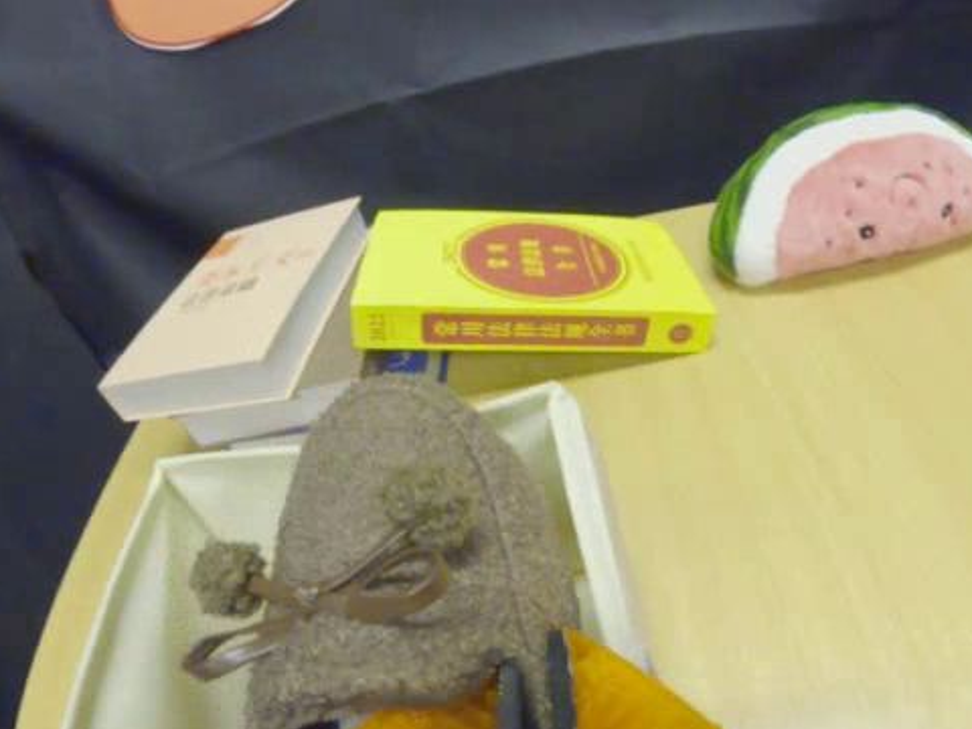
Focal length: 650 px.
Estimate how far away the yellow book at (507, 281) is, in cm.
50.6
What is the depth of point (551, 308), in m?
0.458
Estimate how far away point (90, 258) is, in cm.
75.6
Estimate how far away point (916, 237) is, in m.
0.521
